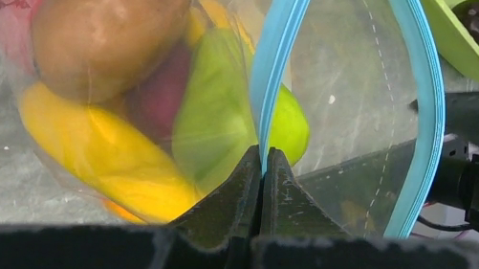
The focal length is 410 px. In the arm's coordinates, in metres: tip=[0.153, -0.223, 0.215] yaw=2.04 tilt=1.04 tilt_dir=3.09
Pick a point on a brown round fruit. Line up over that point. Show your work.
Brown round fruit: at (108, 24)
Where the gripper would land: (177, 137)
Error right in the image ~ -0.034 m
Error up in the image ~ 0.052 m
Image right, in the arm's axes = (cos(yaw), sin(yaw)) = (cos(2.04), sin(2.04)) = (-0.452, 0.892)
Image up, in the arm's axes = (-sin(yaw), cos(yaw)) = (-0.892, -0.452)
Move = error right * image right + error up * image up = -0.034 * (-0.452, 0.892) + 0.052 * (-0.892, -0.452) = (-0.031, -0.054) m
Target = tip + move = (0.153, -0.223) + (-0.031, -0.054) = (0.122, -0.277) m
Length of the move = sqrt((-0.031)**2 + (-0.054)**2) = 0.062 m
Lined up before the move (within 0.02 m)? 0.062 >= 0.02, so no
